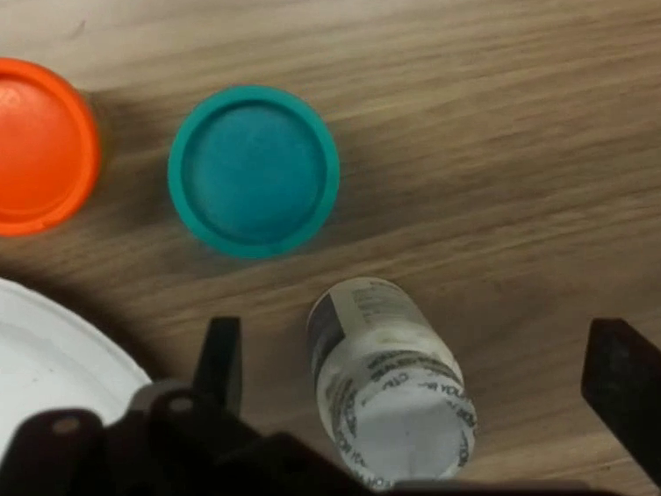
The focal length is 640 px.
Moving the white bottle horizontally to reach the teal-topped tub at x=254, y=172: right or left? -> Left.
Given that the white bottle won't move, must the orange-lidded tub at x=9, y=147 go left or right to reach it? -> Right.
To get to the white bottle, what vertical direction in the photo does the teal-topped tub at x=254, y=172 need to move in? -> Down.
